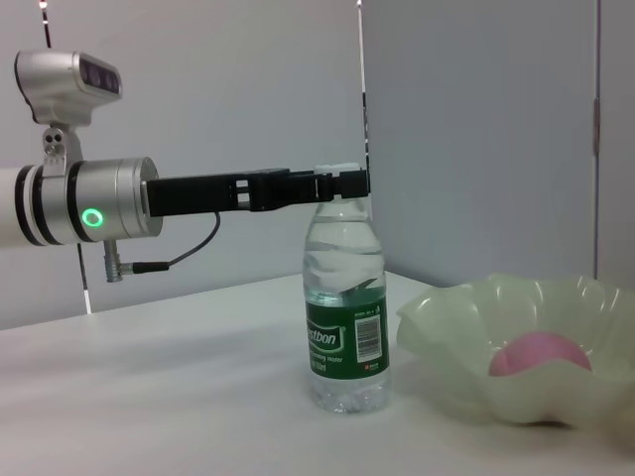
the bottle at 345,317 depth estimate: 41.5 cm
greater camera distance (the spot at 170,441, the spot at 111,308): the spot at 111,308
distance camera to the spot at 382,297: 42.6 cm
